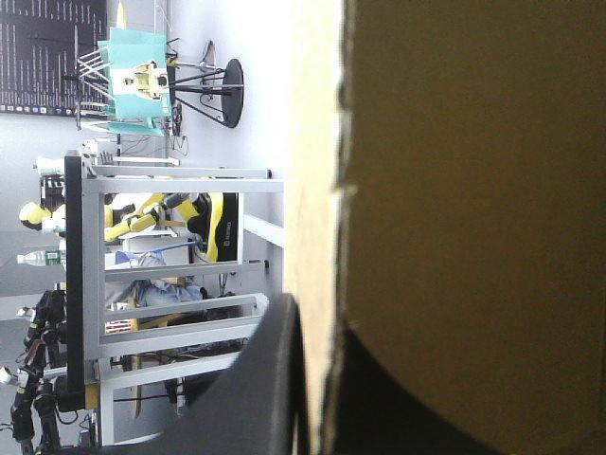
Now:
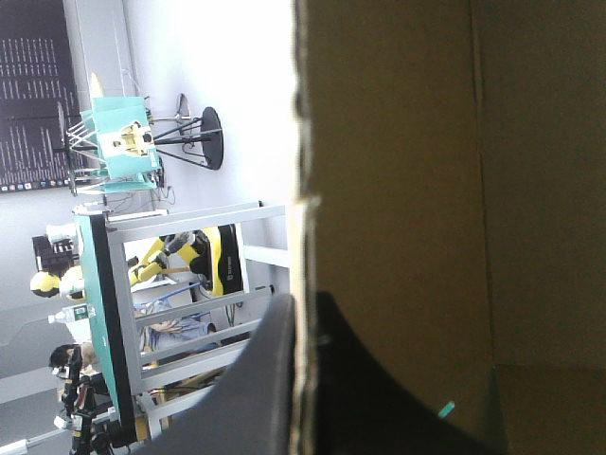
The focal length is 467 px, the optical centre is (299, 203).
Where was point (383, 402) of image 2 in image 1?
on the gripper
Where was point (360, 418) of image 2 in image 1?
on the gripper
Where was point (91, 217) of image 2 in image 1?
[67, 159]
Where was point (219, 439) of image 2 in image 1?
on the gripper
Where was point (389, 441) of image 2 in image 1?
on the gripper
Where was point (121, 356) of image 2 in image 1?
[80, 317]
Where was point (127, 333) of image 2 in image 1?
[89, 292]
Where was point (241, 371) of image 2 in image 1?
on the gripper
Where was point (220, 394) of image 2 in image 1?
on the gripper
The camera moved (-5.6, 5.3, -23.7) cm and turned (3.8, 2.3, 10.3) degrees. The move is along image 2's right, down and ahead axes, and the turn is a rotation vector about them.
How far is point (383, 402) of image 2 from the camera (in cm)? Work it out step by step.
Match in image 1: it moves with the camera, so can't triangulate
Depth ≈ 7.1 cm
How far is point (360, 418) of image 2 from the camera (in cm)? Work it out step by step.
Match in image 1: it moves with the camera, so can't triangulate
Depth ≈ 6.6 cm
